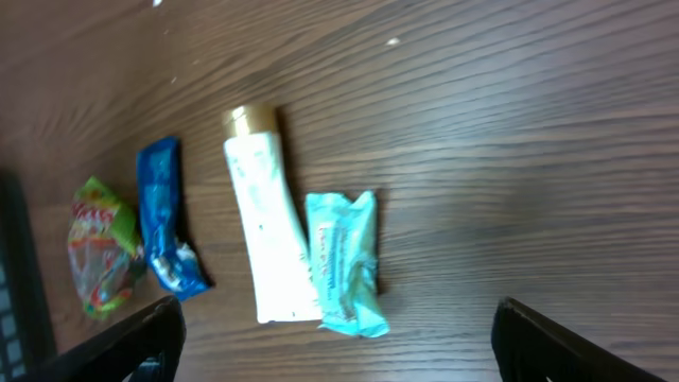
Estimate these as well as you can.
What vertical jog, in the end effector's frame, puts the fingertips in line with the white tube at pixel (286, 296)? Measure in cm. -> down by 16.4 centimeters
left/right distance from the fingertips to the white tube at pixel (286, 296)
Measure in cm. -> left by 5.0 centimeters
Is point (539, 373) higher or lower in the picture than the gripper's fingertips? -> lower
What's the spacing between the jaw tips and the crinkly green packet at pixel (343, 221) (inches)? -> approx. 7.8 inches
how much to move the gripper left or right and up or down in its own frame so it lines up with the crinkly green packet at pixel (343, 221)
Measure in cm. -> right by 0.5 centimeters; down by 7.5 centimeters
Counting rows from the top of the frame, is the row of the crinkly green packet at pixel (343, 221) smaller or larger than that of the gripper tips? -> smaller
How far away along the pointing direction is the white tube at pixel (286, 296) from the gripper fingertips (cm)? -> approx. 19.1 centimeters
